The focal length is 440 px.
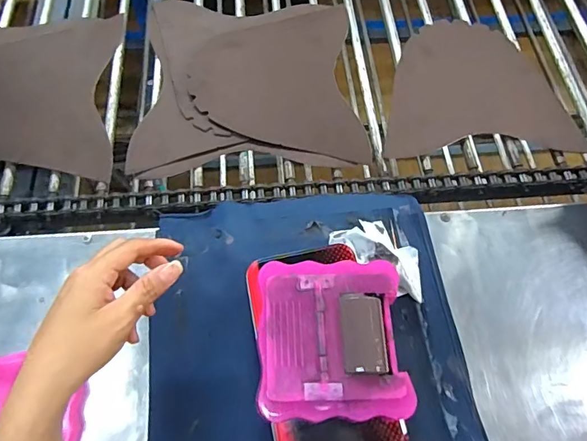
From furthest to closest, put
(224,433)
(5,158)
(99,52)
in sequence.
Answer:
(99,52) → (5,158) → (224,433)

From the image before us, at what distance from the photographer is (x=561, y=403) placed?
458 mm

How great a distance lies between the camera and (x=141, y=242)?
0.341m

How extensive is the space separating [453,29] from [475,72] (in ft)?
0.306

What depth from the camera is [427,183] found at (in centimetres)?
54.5

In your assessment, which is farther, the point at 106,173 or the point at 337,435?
the point at 106,173

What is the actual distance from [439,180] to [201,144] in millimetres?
299

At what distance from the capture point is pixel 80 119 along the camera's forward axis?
54.3cm

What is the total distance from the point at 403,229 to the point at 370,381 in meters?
0.212

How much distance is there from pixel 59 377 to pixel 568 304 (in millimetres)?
477

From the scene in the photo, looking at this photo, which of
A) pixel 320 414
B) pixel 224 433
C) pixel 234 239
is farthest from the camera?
pixel 234 239

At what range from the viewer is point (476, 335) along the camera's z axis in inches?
18.66

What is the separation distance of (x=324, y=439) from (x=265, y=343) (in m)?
0.081

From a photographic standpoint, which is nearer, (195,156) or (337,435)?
(337,435)

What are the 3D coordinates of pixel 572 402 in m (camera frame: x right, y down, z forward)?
(0.264, 0.167, 0.460)

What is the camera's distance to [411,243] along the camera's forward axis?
0.493m

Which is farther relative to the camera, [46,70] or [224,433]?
[46,70]

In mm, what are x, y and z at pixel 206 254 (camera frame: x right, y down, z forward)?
(-93, 32, 465)

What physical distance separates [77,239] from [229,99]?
0.815ft

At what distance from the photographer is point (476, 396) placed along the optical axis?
45.3 cm

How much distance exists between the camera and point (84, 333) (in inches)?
11.50

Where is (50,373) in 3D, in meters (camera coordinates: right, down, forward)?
(-0.152, 0.092, 0.281)

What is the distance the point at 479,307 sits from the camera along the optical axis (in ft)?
1.581
